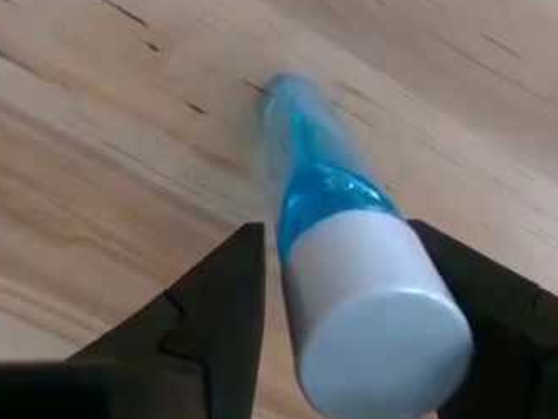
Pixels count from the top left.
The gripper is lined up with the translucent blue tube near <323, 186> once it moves 0.2 in left and 0.7 in up.
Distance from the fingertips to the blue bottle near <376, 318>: 1.7 in.
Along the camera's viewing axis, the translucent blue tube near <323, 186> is 3.5 in out.
